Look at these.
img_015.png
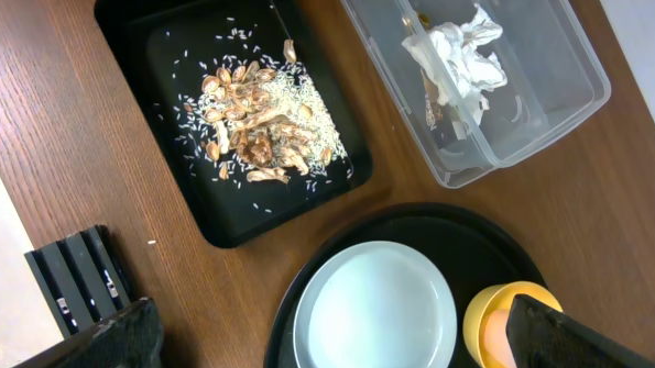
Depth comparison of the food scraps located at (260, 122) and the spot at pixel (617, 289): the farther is the spot at pixel (617, 289).
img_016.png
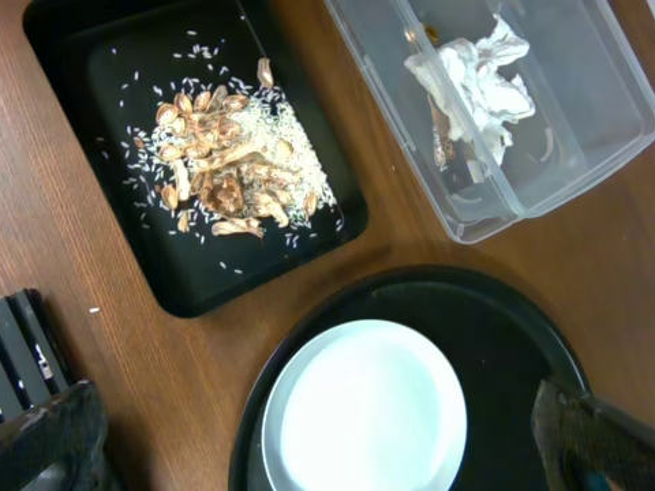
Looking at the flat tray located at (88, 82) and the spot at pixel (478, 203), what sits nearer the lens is the flat tray located at (88, 82).
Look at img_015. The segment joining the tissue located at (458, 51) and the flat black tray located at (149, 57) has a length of 33.8 cm.
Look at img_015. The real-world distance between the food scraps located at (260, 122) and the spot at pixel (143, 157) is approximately 12.2 cm.
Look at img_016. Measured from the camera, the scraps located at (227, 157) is 38.4 cm away.
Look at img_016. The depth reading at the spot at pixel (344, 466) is 38.7 cm.
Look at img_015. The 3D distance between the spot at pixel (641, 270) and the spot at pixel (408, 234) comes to 37.8 cm.
